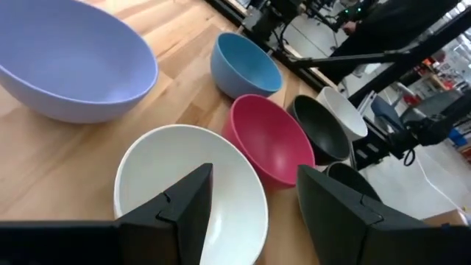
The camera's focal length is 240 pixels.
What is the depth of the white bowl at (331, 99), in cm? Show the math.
Real span ≈ 15.0 cm
Edge pixels: (323, 88), (363, 136)
Span in pixels = √((363 - 323)² + (136 - 88)²) = 62 px
Depth = focal length · real span / span in pixels = 240 · 15.0 / 62 = 58.1 cm
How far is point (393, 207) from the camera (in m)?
2.679
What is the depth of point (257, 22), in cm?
69.4
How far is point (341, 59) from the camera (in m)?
0.692
